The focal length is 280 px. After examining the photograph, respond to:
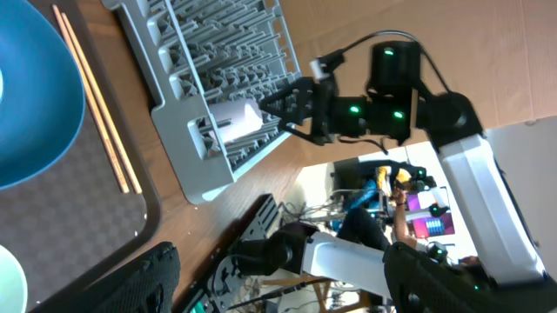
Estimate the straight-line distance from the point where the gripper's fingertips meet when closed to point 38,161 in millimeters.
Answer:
280

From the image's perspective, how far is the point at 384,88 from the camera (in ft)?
1.259

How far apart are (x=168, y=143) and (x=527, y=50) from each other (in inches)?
34.43

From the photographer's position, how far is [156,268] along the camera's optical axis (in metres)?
0.080

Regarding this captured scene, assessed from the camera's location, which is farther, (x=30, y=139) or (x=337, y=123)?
(x=337, y=123)

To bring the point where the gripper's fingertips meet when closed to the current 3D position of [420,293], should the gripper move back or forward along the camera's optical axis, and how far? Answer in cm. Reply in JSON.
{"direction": "back", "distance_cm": 1.9}

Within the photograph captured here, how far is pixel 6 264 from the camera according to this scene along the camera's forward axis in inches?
8.73

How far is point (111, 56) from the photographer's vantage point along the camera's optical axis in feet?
1.299

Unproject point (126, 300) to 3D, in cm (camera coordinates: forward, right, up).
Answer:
(6.6, -3.6, -3.4)

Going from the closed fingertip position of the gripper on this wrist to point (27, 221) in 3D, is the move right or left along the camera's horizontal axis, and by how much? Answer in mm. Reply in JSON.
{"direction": "left", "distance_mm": 246}

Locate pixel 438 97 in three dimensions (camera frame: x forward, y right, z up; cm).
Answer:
(34.7, 19.4, 7.2)

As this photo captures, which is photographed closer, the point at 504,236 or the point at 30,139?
the point at 30,139

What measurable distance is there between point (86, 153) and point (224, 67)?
33.3cm

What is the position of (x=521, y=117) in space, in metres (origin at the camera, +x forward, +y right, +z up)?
(0.761, 0.655, 0.105)

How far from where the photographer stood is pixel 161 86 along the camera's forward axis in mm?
410

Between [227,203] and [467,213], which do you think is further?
[227,203]

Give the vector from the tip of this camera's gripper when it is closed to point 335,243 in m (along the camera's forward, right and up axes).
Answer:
(0.356, 0.088, -0.105)

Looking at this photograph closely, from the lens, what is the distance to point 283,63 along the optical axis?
81.9cm

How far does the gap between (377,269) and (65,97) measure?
45.0 cm

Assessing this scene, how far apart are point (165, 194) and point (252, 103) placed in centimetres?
20.9

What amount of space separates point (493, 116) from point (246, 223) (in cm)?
73.8

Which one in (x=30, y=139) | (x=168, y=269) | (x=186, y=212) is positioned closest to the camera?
(x=168, y=269)

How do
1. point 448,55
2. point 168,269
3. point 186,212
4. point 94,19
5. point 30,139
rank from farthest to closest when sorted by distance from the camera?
point 448,55, point 186,212, point 94,19, point 30,139, point 168,269

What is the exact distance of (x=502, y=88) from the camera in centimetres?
75.0

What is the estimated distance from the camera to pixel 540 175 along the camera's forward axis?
2.804m

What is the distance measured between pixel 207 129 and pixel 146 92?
0.380 ft

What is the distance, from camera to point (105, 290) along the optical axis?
0.062m
